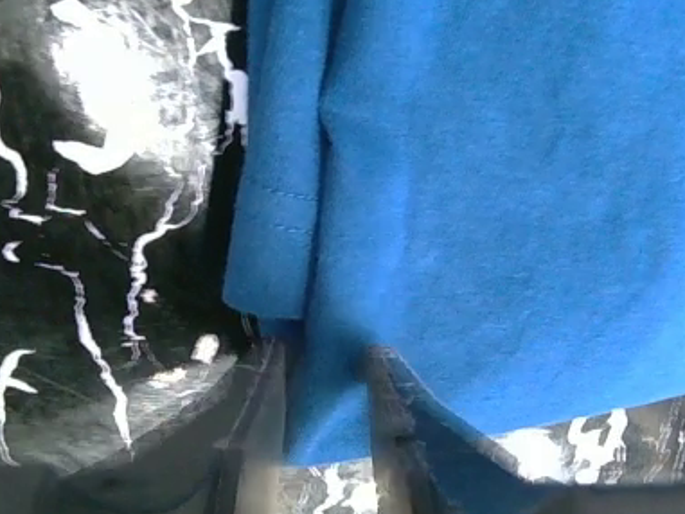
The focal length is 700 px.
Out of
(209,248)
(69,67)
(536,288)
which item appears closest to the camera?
(69,67)

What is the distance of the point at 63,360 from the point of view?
134 mm

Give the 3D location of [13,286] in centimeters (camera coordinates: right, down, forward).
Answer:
(-5.9, 0.5, 12.5)

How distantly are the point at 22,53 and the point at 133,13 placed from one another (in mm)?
20

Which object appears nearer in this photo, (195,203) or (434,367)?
(195,203)

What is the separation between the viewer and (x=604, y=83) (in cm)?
15.3

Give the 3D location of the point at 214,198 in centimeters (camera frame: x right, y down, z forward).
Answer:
(-2.5, -1.2, 14.0)

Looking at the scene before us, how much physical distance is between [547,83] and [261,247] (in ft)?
0.227

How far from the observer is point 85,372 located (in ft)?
0.451

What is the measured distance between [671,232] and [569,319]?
3.4 cm

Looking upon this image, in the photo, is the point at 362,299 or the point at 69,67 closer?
the point at 69,67

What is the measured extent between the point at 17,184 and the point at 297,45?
0.179ft

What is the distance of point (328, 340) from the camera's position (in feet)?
0.470

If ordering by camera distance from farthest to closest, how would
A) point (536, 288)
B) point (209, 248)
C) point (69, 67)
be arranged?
1. point (536, 288)
2. point (209, 248)
3. point (69, 67)

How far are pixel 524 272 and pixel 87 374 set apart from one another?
9.7 cm

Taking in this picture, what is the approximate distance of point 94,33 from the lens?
119mm

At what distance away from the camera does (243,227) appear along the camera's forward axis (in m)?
0.135

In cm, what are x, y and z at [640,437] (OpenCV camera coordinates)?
(10.9, 6.6, 25.4)

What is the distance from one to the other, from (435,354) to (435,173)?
0.138ft

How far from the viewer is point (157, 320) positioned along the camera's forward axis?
0.465ft

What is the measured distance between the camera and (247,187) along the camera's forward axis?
133mm

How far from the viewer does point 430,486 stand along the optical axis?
3.02 inches
